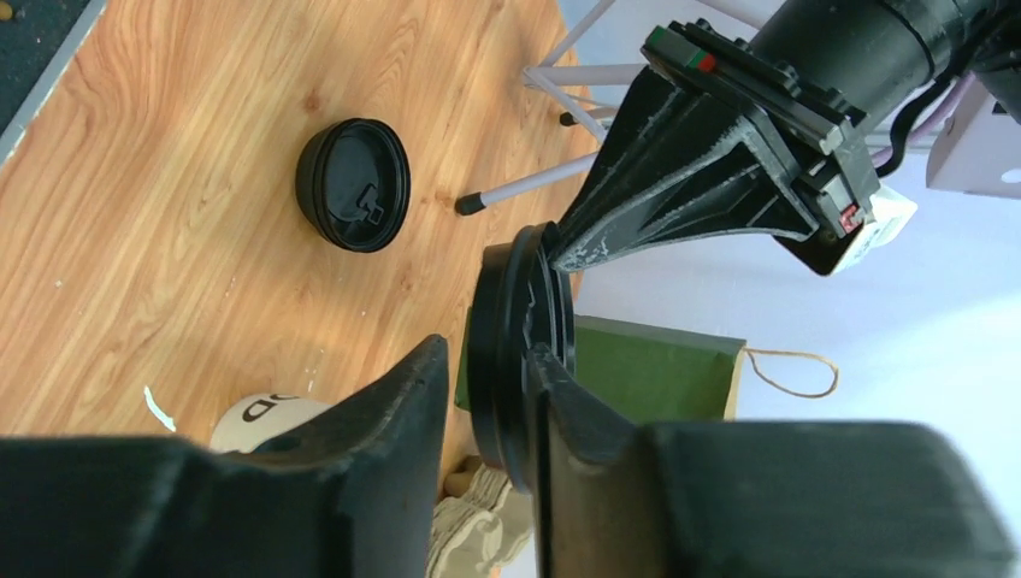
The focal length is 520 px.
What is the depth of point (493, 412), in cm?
14.8
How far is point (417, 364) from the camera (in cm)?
11.7
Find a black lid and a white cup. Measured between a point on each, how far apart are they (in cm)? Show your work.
Black lid: at (352, 181), depth ≈ 35.8 cm
White cup: at (267, 414), depth ≈ 30.8 cm
Offset across the image ≈ 15.4 cm
Depth offset = 35.8 - 30.8 = 5.0 cm
Total distance = sqrt(offset across the image^2 + depth offset^2) = sqrt(15.4^2 + 5.0^2) = 16.2 cm
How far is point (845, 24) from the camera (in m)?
0.168
